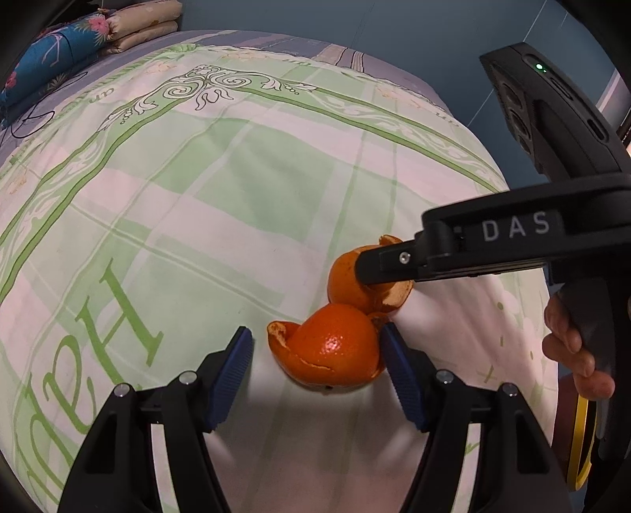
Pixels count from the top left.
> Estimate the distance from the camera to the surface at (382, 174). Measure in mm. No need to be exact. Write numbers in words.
two hundred thirty-eight millimetres
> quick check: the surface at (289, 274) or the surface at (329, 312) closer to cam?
the surface at (329, 312)
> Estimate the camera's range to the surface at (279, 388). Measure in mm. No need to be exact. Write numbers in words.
one hundred eighteen millimetres
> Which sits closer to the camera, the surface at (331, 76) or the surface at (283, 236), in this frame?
the surface at (283, 236)
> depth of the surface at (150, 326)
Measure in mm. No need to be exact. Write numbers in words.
one hundred fourteen millimetres
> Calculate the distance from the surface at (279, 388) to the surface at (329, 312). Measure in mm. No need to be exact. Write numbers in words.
fifty millimetres
